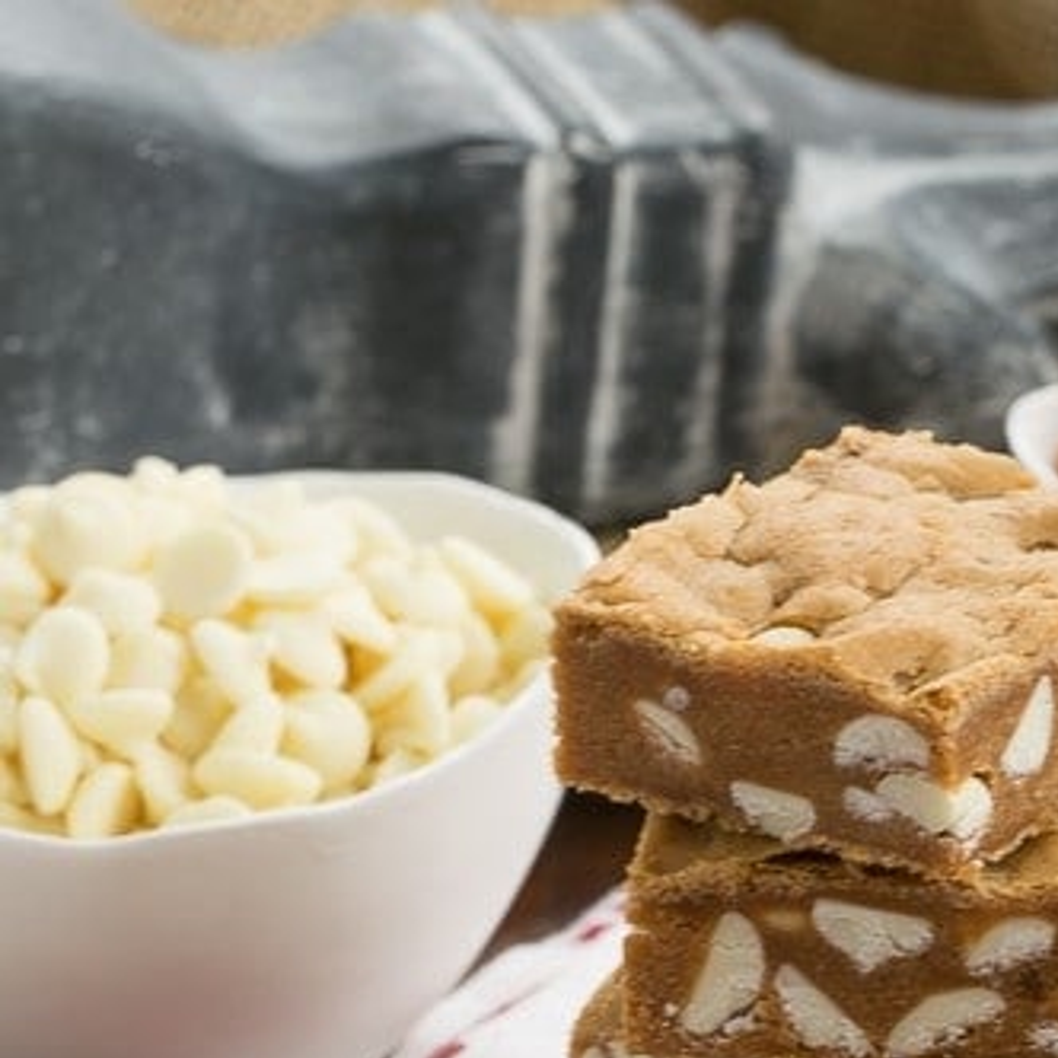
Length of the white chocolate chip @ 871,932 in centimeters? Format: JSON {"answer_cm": 1.3}
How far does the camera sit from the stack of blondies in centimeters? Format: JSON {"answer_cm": 57.5}
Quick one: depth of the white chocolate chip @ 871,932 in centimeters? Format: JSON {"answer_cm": 57.4}
